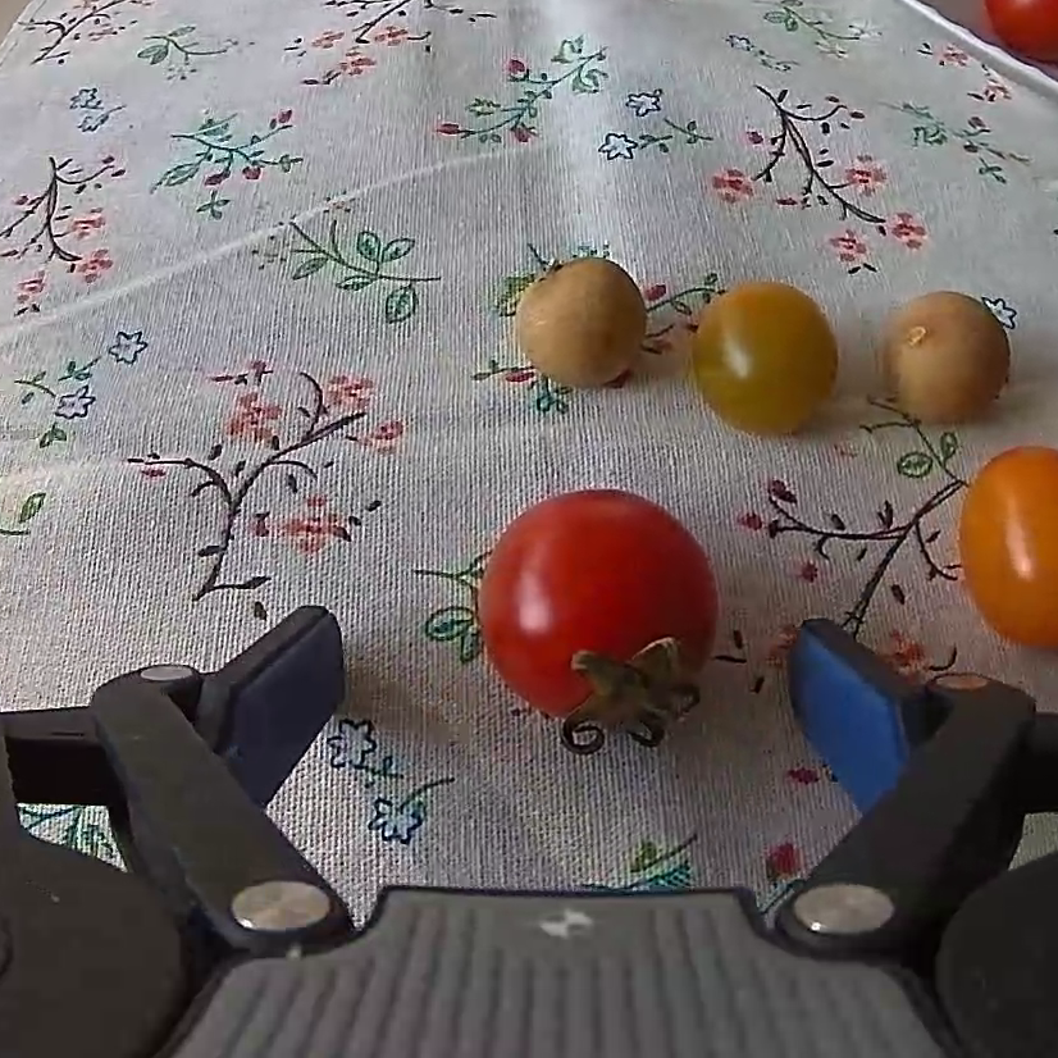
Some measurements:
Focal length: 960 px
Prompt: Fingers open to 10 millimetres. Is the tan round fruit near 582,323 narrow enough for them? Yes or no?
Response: No.

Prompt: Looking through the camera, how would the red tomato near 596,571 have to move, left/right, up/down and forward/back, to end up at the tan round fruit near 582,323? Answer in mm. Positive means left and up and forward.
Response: 1, 39, 43

